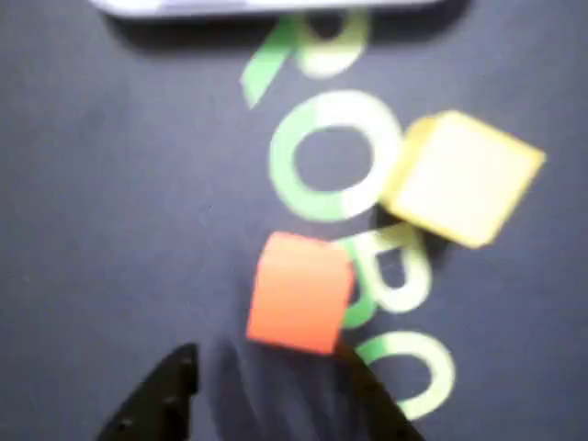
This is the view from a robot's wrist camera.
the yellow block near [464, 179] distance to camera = 73 mm
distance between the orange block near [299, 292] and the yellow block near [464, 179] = 48 mm
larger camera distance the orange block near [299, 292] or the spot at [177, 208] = the spot at [177, 208]
